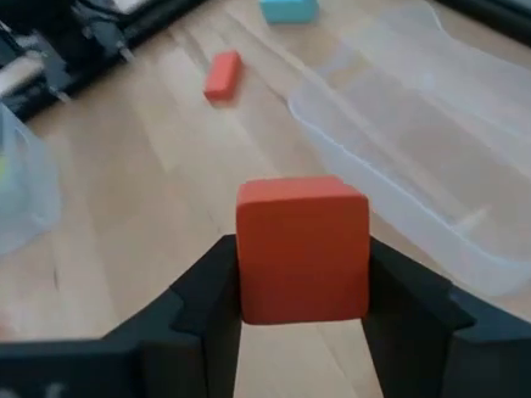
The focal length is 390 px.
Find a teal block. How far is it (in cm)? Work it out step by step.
Pixel: (288, 0)
Edge pixels: (260, 5), (317, 2)
Apparent size = sqrt((317 - 260)**2 + (5 - 2)**2) = 57 px
Real size ~ 6.8 cm
Distance = focal length * real size / apparent size = 390 * 6.8 / 57 = 46.5 cm
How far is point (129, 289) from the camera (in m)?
0.344
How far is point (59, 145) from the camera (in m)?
0.495
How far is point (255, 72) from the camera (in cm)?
44.1
